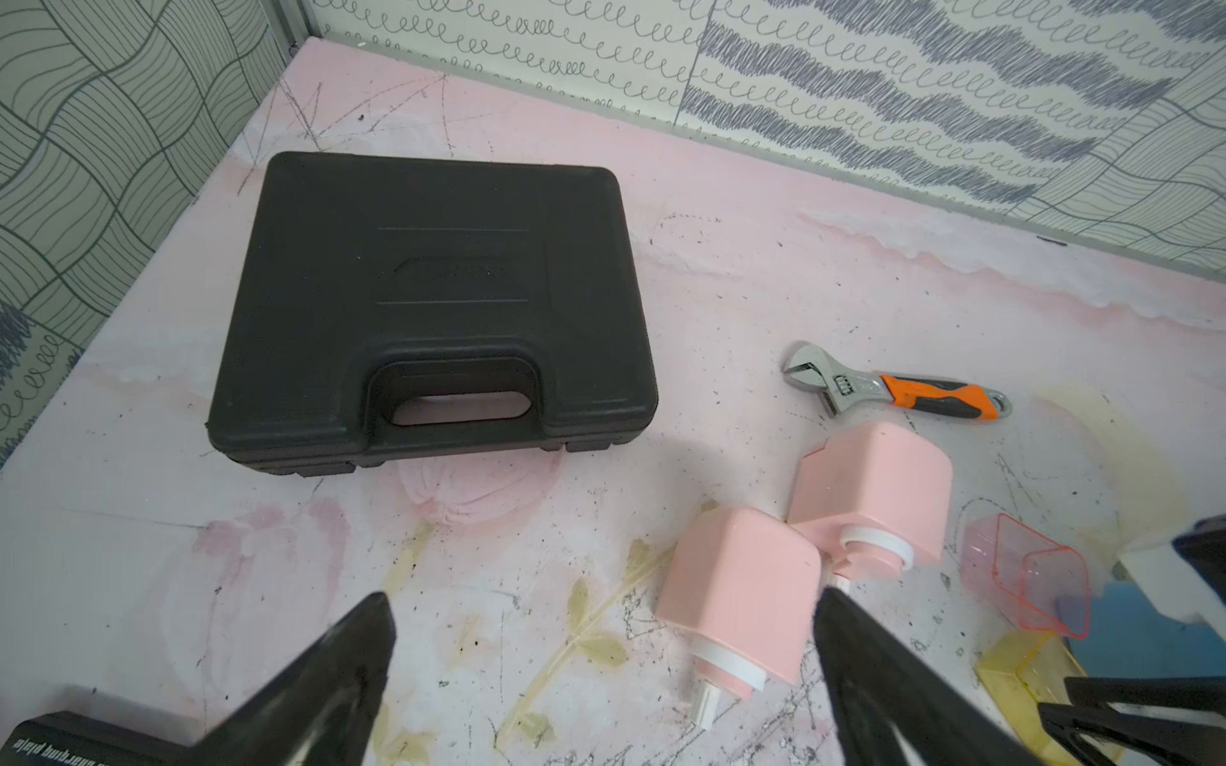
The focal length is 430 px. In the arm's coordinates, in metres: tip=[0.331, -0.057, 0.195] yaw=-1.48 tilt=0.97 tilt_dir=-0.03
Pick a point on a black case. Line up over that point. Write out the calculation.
Black case: pixel (431, 277)
Going straight down, the gripper lands at: (550, 616)
Gap right in the picture ~ -0.084 m
Gap up in the picture ~ 0.165 m
Picture right, in the arm's axes = (cos(yaw), sin(yaw)) = (cos(-1.48), sin(-1.48)) = (0.091, -0.996)
Picture up, in the arm's axes = (-sin(yaw), cos(yaw)) = (0.996, 0.091)
Move = gap right * picture right + gap up * picture up = -0.084 * (0.091, -0.996) + 0.165 * (0.996, 0.091) = (0.157, 0.099) m
New position = tip + move = (0.331, -0.057) + (0.157, 0.099) = (0.488, 0.042) m
Distance to move = sqrt(0.157**2 + 0.099**2) = 0.186 m
Lined up before moving (within 0.02 m)? 0.186 >= 0.02, so no
